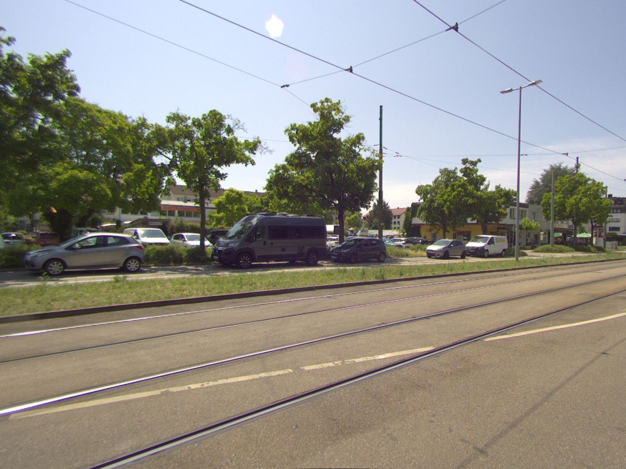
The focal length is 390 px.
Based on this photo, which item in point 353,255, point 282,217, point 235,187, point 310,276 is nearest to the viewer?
point 310,276

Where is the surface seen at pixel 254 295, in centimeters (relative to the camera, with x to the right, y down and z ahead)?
(-136, 140, 925)

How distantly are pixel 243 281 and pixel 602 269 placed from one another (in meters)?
18.0

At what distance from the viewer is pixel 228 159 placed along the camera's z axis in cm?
2000

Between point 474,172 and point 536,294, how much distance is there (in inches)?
1327

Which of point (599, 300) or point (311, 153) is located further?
point (311, 153)

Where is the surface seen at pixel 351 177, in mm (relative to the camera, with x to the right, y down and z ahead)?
(2461, -3463, 24116)

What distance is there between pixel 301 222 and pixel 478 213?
22781 millimetres

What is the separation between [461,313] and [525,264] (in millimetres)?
14480

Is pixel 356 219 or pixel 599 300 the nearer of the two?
pixel 599 300

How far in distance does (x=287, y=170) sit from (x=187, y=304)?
1843cm

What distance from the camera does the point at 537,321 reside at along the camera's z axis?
6893mm

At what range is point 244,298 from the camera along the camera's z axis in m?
8.82

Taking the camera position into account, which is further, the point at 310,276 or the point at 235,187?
the point at 235,187

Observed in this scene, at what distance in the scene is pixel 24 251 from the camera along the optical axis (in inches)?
624

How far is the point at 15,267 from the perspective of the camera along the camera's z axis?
49.3ft

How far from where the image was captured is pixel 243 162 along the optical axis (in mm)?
19136

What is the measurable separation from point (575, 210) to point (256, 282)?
188 feet

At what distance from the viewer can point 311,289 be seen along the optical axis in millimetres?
10327

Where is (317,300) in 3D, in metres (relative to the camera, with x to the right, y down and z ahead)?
(0.12, 1.46, 8.89)

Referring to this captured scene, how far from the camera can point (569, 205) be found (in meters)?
53.1

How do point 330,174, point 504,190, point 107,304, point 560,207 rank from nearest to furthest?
point 107,304, point 330,174, point 504,190, point 560,207

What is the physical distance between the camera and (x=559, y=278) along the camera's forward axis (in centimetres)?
1415
